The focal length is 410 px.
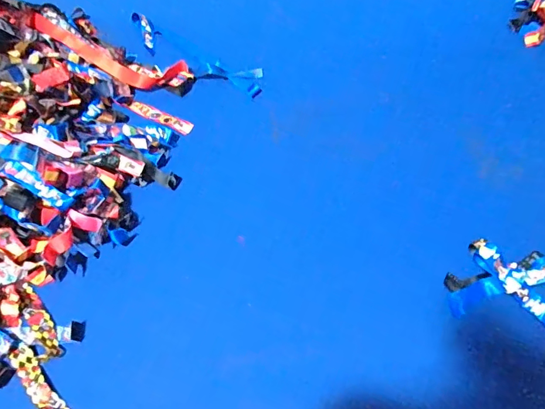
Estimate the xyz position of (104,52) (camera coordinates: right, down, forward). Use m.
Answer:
(-0.267, -0.241, 0.646)

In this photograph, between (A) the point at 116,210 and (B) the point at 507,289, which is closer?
(B) the point at 507,289

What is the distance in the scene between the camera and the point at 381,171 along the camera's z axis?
61.0cm

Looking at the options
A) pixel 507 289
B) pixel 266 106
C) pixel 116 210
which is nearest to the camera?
pixel 507 289

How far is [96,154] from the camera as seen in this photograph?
524 millimetres

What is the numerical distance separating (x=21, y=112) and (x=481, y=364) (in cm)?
60.9

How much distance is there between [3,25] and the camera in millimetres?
601

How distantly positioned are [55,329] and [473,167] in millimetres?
582

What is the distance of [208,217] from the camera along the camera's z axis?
554 mm

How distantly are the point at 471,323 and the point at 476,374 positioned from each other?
2.02 inches

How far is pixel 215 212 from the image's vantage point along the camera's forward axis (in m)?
0.560

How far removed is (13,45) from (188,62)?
0.251 metres

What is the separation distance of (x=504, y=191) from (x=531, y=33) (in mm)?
294

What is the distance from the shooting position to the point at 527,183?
0.576 metres

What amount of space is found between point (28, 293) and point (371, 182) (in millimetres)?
466

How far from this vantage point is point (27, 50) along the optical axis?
23.85 inches

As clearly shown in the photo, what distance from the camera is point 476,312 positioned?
1.446 ft

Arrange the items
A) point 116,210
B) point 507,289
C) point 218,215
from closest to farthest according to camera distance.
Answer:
point 507,289 < point 116,210 < point 218,215

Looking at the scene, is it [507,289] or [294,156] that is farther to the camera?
[294,156]

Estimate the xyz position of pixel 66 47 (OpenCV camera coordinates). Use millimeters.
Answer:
(-323, -247, 639)

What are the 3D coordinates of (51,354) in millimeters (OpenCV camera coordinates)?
(-219, 149, 404)

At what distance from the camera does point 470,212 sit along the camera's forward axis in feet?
1.890
